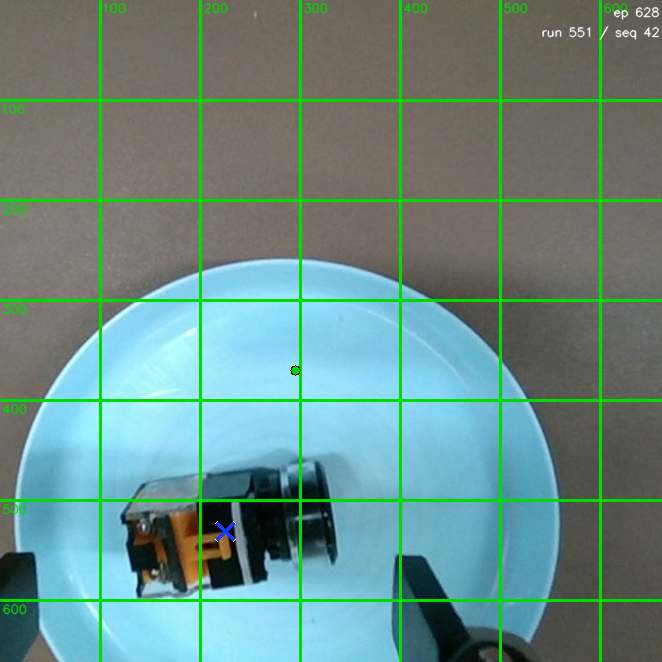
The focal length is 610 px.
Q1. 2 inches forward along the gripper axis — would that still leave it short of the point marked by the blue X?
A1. nope

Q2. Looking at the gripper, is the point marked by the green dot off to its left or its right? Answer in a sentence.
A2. To bring the tool in line with the point marked by the green dot, nudge it right.

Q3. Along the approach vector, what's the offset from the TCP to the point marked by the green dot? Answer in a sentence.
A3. In the gripper's forward direction, the gap from the tips to the point marked by the green dot measures 2.1 inches.

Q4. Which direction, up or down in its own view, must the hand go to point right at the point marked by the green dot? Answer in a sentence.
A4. Judging by the wrist camera, the tool tip reaches alignment with the point marked by the green dot by moving up.

